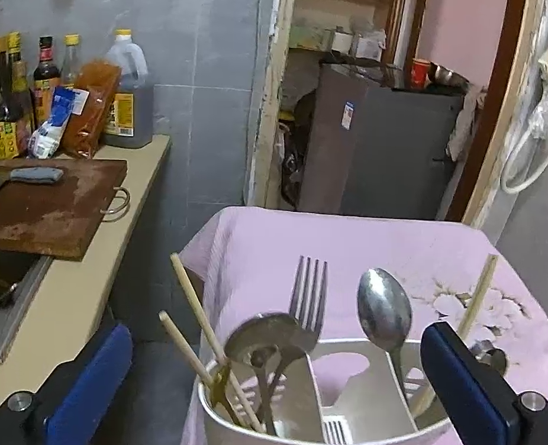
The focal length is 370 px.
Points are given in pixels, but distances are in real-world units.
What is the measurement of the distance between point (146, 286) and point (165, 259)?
125mm

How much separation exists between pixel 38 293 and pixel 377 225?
0.503 m

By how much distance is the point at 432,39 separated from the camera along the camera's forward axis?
1563 mm

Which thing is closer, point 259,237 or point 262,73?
point 259,237

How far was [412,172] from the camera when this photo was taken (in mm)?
1377

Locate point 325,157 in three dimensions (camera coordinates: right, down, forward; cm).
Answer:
(22.2, -28.3, 155.3)

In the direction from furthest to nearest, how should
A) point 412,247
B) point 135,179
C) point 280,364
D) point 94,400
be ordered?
point 135,179 → point 412,247 → point 280,364 → point 94,400

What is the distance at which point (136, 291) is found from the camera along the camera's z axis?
1046 millimetres

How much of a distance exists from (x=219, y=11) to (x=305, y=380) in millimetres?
735

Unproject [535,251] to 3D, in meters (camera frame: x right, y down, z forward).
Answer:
(0.803, 0.090, 0.905)

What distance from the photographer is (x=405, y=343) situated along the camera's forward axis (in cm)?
22.9

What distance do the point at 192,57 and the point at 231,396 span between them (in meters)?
0.727

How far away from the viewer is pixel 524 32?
76.5 centimetres

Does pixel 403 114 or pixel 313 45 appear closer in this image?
pixel 403 114

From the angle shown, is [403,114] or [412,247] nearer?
[412,247]

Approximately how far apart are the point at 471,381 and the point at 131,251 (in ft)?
3.288

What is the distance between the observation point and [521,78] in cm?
81.5

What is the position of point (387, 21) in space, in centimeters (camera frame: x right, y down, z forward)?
(66.5, -118.0, 182.3)

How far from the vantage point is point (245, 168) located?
2.944 ft

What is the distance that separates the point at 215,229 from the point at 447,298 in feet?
1.166

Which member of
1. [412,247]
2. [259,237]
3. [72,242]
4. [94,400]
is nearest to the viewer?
[94,400]

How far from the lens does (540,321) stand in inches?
17.01

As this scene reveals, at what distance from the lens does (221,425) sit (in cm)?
16.2
